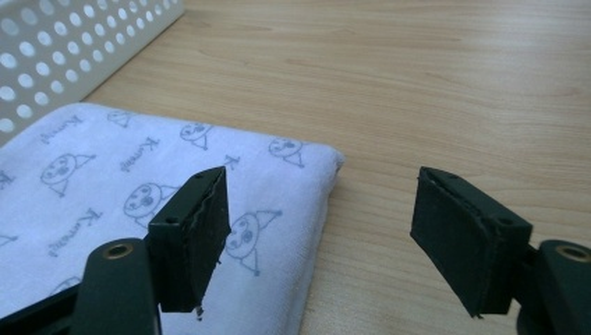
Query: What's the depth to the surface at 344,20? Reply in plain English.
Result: From the lens, the surface at 344,20 is about 302 millimeters away.
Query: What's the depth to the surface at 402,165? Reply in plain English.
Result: From the lens, the surface at 402,165 is about 179 millimeters away.
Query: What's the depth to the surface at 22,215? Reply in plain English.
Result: From the lens, the surface at 22,215 is about 148 millimeters away.
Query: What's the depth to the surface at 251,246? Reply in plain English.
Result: From the lens, the surface at 251,246 is about 125 millimeters away.
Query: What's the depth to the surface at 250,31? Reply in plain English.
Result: From the lens, the surface at 250,31 is about 306 millimeters away.
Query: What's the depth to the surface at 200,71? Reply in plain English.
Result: From the lens, the surface at 200,71 is about 265 millimeters away.
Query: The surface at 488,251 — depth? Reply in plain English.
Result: The distance from the camera to the surface at 488,251 comes out to 66 millimeters.
